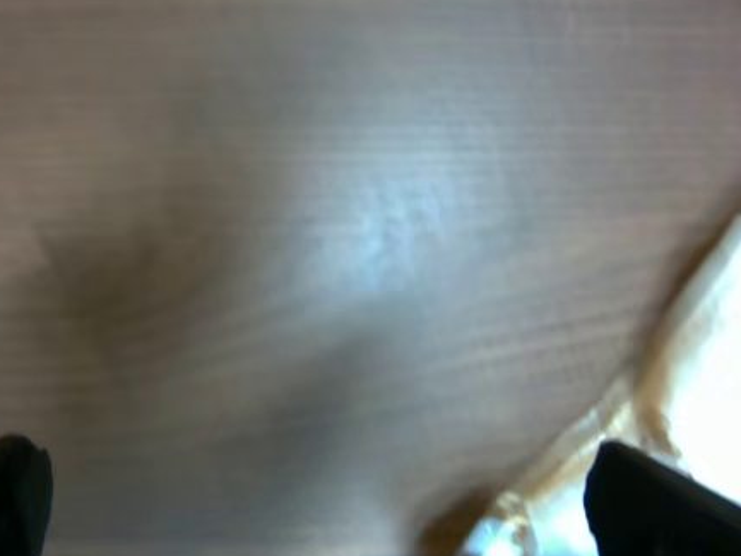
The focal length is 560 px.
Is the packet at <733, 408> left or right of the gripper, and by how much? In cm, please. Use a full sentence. Taken left-right from the claw, the packet at <733, 408> is located 17.2 centimeters to the right.
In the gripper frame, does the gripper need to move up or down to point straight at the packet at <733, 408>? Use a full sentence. In the gripper's own frame, the vertical direction toward the packet at <733, 408> is down.
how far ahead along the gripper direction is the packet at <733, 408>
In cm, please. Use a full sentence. The forward offset of the packet at <733, 408> from the gripper's fingertips along the tool axis is 10.3 centimeters.
